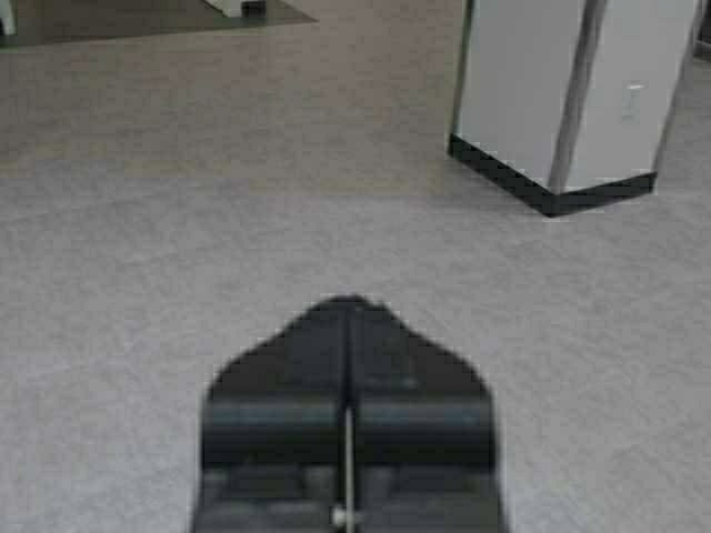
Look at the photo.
(1) What is the depth value of the surface at (479, 187)?
Solution: Its depth is about 2.65 metres.
(2) How far is the surface at (600, 207) from the surface at (157, 473)?
Solution: Roughly 1.79 metres in a straight line.
(3) Not the pixel distance, the real one: how far is the surface at (328, 218) from the surface at (678, 144)?
Solution: Approximately 1.67 metres.
(4) Looking from the camera, how much further away is the surface at (600, 207) than the surface at (546, 267)?
Solution: by 0.36 metres
(5) What's the depth of the surface at (678, 144) in this frame?
Solution: Depth: 3.12 metres.
(6) If you measured straight from the surface at (546, 267) to the surface at (479, 187) with a ruler, what would you get?
Solution: Around 0.55 metres, point to point.
(7) Which one is more distant from the lens: the surface at (157, 473) or the surface at (467, 44)?
Solution: The surface at (467, 44) is further away.
